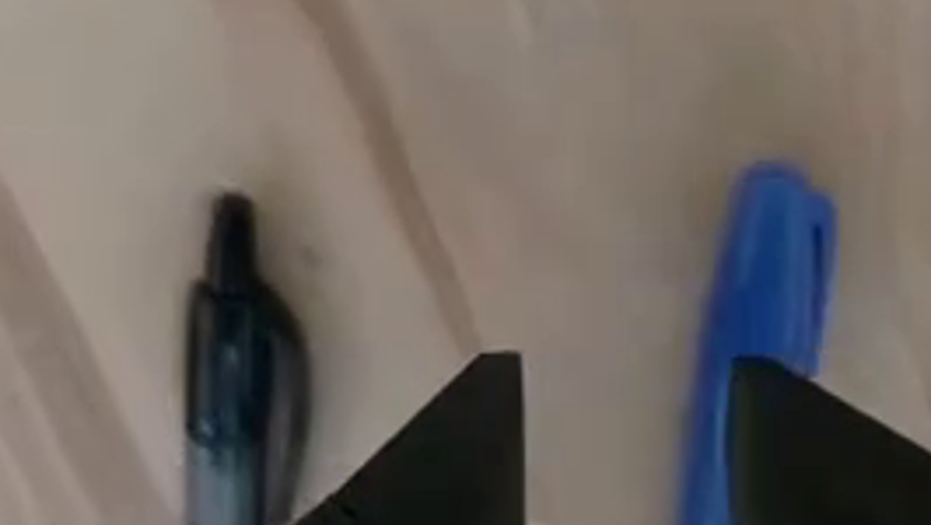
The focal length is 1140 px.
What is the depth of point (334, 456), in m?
0.143
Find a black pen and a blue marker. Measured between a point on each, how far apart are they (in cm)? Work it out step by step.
Black pen: at (243, 337), depth: about 13.3 cm
Blue marker: at (764, 299), depth: about 12.3 cm
Difference in the image plane: about 5.9 cm
Depth difference = 13.3 - 12.3 = 1.0 cm
Distance = sqrt(difference in the image plane^2 + depth difference^2) = sqrt(5.9^2 + 1.0^2) = 6.0 cm
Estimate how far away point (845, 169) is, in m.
0.126
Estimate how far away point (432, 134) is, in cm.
12.9
